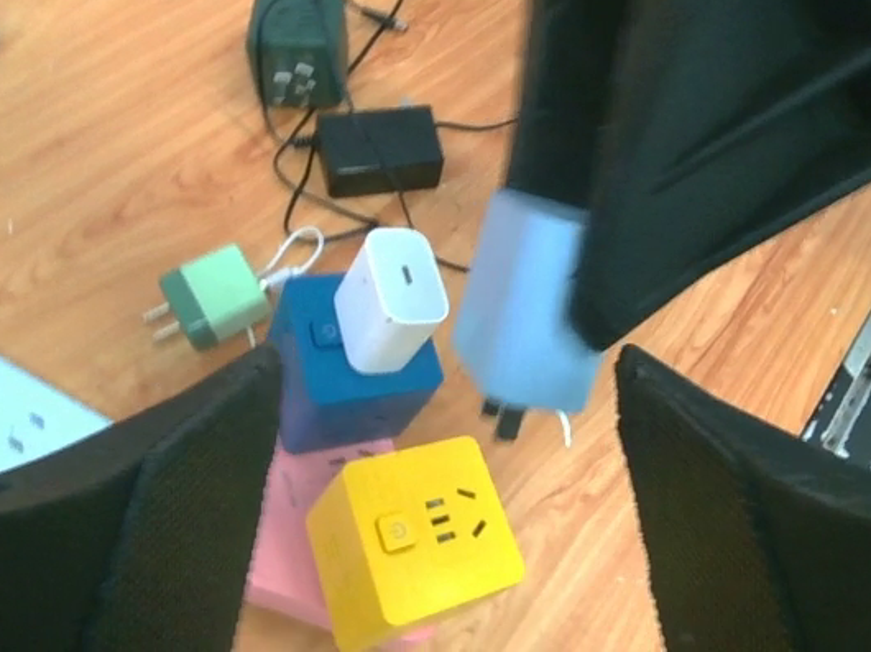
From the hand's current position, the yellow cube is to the left.
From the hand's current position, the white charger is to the left.
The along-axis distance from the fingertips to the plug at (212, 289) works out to 14.1 centimetres.
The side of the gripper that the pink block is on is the left.
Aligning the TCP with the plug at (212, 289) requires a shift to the left.
